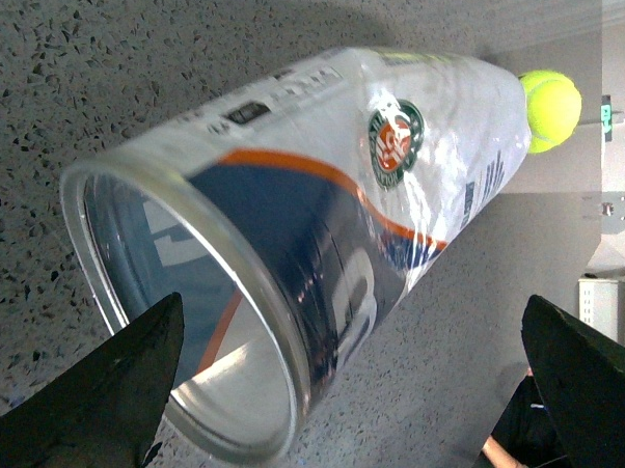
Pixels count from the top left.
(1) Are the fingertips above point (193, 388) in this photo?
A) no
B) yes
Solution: B)
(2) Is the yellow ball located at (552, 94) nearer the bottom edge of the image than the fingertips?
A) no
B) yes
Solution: A)
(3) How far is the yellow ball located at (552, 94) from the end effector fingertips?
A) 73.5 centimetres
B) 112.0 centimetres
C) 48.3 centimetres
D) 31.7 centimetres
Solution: D)
